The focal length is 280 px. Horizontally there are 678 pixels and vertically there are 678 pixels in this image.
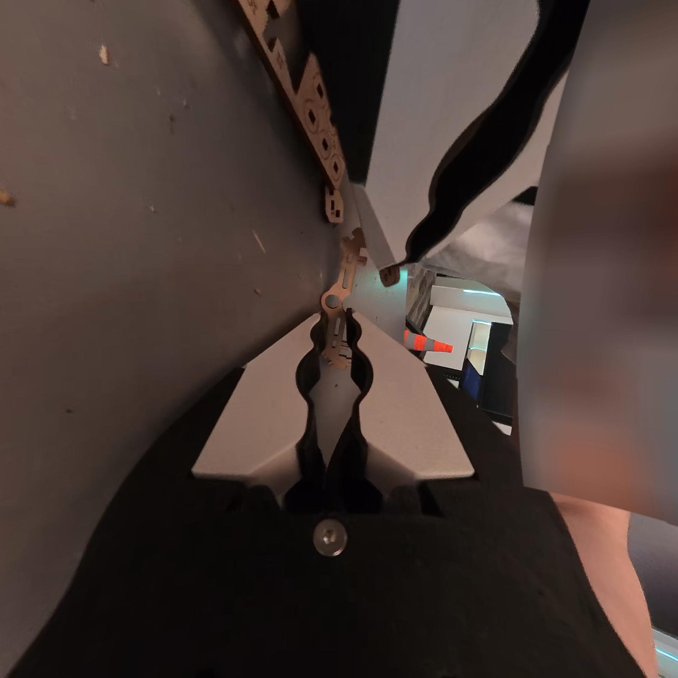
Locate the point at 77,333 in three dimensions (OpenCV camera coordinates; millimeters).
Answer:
(-57, -1, 61)

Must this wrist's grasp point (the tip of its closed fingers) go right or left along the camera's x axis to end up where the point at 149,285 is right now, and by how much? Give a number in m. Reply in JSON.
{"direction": "left", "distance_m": 0.048}

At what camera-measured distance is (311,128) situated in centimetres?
10.9

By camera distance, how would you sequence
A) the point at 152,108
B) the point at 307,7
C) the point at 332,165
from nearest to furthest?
the point at 307,7 → the point at 152,108 → the point at 332,165

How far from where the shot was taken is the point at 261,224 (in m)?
0.10

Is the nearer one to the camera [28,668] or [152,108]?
[28,668]

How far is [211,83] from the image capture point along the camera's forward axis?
7.7 centimetres

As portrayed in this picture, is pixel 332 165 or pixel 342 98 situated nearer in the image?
pixel 342 98

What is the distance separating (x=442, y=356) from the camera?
3.95 meters

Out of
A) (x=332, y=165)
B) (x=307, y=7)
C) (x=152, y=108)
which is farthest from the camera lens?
(x=332, y=165)

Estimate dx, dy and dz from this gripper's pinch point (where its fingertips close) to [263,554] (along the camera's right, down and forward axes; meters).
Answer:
(-0.012, 0.051, -0.105)

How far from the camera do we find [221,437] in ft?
0.24

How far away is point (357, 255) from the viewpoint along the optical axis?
0.486ft

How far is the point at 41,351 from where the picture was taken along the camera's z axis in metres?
0.06

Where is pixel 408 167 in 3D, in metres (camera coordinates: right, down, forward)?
(0.017, -0.042, 0.069)

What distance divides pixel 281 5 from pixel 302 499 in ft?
0.71

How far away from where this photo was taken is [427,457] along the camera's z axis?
6.7cm

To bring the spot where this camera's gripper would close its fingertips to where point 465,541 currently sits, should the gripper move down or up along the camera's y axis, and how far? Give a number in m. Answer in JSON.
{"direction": "down", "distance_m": 0.049}

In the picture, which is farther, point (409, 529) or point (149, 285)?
point (149, 285)

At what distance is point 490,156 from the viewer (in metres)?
0.08

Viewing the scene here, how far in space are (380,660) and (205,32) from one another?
0.437 ft

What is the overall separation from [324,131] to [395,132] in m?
0.07

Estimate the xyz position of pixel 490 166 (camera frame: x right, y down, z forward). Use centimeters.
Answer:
(4.2, -4.8, 7.9)

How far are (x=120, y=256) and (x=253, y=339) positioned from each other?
0.05 metres

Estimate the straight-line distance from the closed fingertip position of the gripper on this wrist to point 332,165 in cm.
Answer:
6.8

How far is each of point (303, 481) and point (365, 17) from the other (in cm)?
18.6
